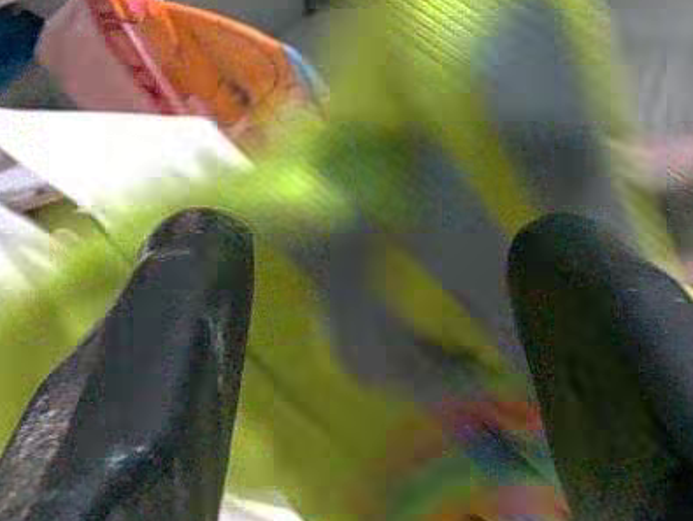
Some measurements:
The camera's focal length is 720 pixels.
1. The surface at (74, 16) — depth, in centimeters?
66.9
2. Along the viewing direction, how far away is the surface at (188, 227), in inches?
3.5
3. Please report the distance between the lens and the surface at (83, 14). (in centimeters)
66.9
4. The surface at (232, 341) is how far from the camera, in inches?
3.1
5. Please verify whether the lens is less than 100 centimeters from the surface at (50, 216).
yes
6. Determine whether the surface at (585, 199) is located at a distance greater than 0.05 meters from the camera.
yes
